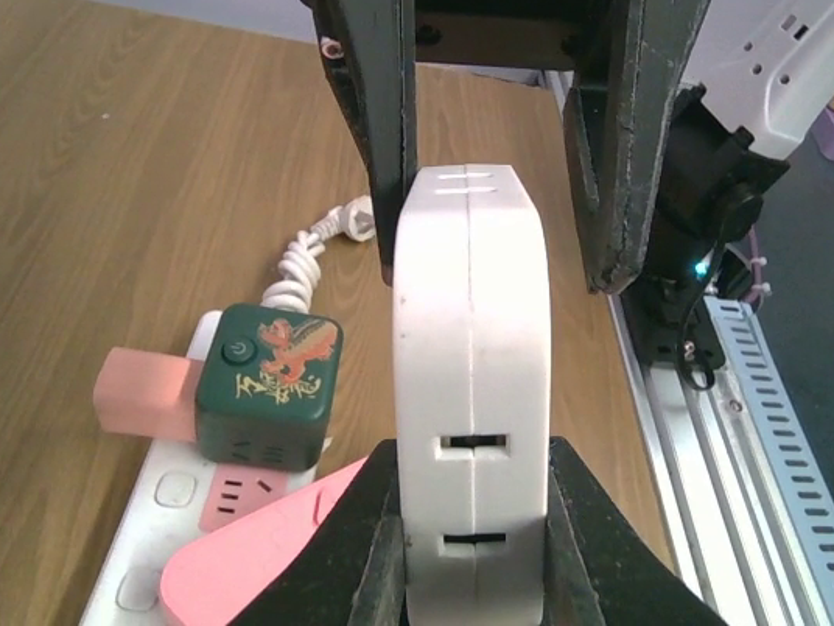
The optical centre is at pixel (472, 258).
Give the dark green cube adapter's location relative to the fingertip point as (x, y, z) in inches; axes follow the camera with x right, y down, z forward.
(-3.5, 0.7, 6.6)
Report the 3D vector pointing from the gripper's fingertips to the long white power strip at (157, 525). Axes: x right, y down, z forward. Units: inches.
(-5.5, 3.3, 6.8)
